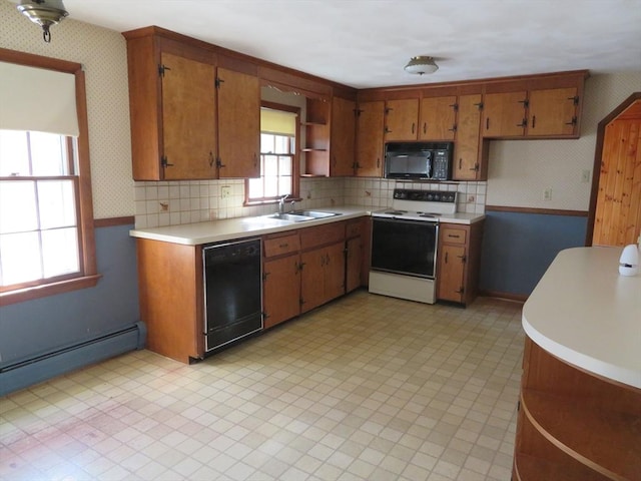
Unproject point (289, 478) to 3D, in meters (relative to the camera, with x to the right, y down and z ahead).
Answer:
(-0.13, 1.05, 2.01)

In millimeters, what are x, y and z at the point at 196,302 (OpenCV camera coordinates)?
(-818, 407, 3008)

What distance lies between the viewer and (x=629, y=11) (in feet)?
7.94

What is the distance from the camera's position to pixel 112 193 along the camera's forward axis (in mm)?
3080

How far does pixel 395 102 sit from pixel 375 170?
2.47 ft

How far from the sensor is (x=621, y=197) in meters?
6.32

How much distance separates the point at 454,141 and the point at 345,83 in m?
1.27

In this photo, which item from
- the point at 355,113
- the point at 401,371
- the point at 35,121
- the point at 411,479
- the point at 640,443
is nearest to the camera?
the point at 640,443

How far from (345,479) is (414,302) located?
2.77 meters

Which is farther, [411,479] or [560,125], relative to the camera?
[560,125]

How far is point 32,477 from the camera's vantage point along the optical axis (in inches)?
78.1

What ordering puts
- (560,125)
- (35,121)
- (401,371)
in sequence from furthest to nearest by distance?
(560,125) → (401,371) → (35,121)

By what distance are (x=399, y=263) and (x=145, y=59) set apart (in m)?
2.94

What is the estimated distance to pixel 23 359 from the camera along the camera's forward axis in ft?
8.83

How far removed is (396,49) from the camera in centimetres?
329

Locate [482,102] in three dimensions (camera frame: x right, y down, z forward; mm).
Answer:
(1554, -1323, 4371)

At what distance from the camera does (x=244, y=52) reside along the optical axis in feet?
11.4

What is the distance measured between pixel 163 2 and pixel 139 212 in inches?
56.3

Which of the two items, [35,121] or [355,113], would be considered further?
[355,113]

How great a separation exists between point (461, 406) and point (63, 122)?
2.89 m

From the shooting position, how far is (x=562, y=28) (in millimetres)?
2740

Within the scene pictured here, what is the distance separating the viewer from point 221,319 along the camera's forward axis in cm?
319

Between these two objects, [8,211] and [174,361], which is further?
[174,361]
